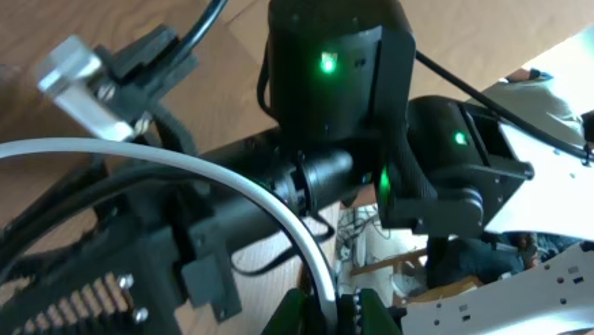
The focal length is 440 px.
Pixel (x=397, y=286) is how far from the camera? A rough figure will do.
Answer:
About 90 inches.
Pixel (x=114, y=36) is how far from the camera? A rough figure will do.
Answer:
About 23 inches.
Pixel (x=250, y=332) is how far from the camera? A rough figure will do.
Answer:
About 21 inches.
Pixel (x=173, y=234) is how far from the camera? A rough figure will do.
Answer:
About 8 inches.
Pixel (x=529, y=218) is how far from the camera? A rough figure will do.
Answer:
About 10 inches.
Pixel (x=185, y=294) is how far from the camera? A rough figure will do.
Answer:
About 8 inches.
